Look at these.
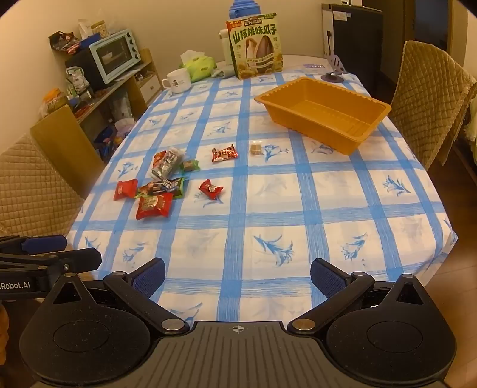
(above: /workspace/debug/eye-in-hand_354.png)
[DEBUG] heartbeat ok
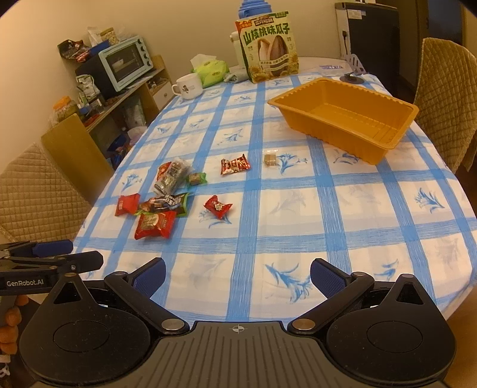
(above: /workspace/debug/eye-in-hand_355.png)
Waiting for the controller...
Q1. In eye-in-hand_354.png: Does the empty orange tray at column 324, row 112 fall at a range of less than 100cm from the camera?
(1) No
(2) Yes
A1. (2)

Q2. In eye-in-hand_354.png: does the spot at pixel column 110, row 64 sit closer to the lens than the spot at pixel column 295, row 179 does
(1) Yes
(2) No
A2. (2)

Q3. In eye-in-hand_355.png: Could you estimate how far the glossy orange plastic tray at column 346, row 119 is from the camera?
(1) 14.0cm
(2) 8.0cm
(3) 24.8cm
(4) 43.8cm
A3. (4)

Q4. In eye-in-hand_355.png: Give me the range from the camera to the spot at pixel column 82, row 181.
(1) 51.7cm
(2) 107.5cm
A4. (2)

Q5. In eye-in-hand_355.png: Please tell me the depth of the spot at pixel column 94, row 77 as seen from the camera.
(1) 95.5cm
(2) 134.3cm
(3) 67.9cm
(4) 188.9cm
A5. (1)

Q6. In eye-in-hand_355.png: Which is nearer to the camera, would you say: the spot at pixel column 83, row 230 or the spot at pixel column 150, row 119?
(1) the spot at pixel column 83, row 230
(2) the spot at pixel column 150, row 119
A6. (1)

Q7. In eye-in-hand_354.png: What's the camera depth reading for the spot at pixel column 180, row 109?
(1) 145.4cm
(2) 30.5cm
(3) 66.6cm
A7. (3)

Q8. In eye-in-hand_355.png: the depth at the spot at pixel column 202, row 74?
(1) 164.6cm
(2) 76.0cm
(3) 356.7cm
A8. (2)

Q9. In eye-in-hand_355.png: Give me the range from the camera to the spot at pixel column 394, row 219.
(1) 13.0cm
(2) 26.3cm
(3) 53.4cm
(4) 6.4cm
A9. (2)

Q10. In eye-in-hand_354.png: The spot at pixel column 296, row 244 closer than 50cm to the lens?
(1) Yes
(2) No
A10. (1)

